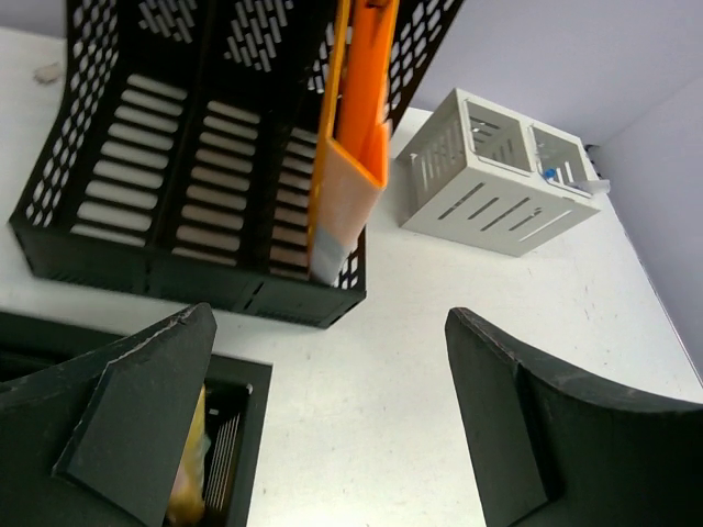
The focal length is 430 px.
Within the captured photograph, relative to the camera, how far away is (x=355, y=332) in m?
0.437

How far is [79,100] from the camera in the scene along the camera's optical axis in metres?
0.347

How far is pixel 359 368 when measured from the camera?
42.2 centimetres

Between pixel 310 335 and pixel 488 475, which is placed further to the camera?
pixel 310 335

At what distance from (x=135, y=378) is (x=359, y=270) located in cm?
28.1

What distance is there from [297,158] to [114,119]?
0.189 m

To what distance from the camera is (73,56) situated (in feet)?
1.020

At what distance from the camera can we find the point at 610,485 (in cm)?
6.1

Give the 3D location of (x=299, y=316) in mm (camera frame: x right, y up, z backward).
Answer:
(-40, -45, -392)

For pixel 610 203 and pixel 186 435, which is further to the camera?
pixel 610 203

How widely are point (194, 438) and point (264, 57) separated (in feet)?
1.247

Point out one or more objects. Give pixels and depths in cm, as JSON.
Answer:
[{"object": "small black bin", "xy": [236, 440], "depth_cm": 23.9}, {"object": "rack", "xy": [133, 165], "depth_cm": 41.1}]

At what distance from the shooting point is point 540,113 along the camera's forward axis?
2.336ft

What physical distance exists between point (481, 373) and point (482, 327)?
0.51 inches

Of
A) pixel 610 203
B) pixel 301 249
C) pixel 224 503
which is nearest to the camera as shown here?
pixel 224 503

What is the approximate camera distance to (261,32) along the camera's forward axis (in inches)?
16.73

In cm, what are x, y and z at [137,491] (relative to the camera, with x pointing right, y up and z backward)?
(-4.7, -5.2, -9.8)

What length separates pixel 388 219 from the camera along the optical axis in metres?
0.520
